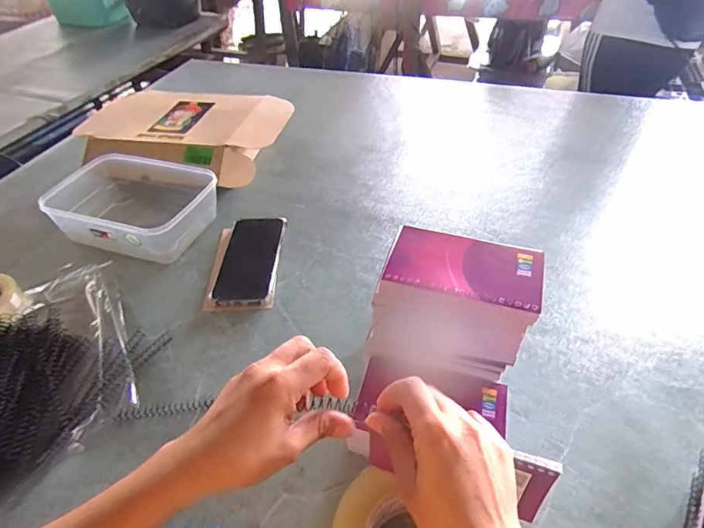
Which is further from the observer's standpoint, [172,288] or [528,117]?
[528,117]

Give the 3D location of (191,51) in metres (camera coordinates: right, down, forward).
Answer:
(-0.718, -0.944, 2.027)

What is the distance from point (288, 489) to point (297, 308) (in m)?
0.223

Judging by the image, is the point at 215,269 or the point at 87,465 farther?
the point at 215,269

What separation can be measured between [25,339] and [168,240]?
20.3cm

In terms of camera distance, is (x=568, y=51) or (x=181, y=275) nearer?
(x=181, y=275)

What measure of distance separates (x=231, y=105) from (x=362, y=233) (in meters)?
0.409

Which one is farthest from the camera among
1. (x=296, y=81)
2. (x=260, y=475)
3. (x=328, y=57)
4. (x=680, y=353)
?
(x=328, y=57)

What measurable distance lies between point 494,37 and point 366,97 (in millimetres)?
1559

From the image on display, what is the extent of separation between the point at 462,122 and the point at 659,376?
0.632m

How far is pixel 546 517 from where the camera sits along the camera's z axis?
0.398m

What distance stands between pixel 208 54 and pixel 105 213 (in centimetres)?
161.8

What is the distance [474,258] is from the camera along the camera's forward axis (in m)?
0.415

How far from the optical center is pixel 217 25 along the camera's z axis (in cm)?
211.5

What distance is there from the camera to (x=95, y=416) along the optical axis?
488mm

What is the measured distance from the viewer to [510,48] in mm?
2160

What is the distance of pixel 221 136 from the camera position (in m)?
0.795

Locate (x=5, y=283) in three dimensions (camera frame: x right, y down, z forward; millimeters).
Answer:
(-498, 28, 647)

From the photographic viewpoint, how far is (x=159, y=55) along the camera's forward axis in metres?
1.871

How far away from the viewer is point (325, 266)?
650 millimetres

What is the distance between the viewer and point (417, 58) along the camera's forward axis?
205.9 cm

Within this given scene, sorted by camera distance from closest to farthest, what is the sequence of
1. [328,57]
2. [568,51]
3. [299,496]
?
[299,496] → [328,57] → [568,51]

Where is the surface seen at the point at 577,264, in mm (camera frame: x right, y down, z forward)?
(306, 1, 632)
